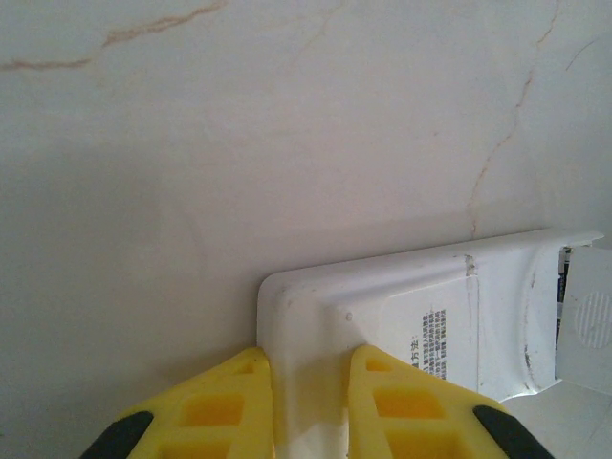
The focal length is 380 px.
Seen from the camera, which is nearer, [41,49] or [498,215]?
[41,49]

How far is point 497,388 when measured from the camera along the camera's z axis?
0.119 metres

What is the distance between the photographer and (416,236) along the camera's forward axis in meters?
0.120

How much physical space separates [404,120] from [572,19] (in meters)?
0.106

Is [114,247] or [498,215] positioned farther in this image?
[498,215]

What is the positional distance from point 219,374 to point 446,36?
0.119 meters

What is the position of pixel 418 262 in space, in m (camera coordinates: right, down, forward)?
(0.031, 0.009, 0.103)

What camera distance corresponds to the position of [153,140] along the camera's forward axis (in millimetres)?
79

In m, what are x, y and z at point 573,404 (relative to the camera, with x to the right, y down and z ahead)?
(0.130, 0.086, 0.182)

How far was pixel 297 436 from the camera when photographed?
0.085m

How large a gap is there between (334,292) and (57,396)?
61 mm

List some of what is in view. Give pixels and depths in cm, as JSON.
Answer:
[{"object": "remote control", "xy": [411, 296], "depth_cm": 9.8}]

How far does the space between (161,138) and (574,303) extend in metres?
0.144

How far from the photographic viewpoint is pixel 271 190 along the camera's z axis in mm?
94

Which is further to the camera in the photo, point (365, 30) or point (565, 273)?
point (565, 273)

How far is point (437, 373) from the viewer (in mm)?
105

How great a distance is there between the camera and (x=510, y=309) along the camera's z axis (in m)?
0.120

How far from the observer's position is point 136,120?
7.7 centimetres
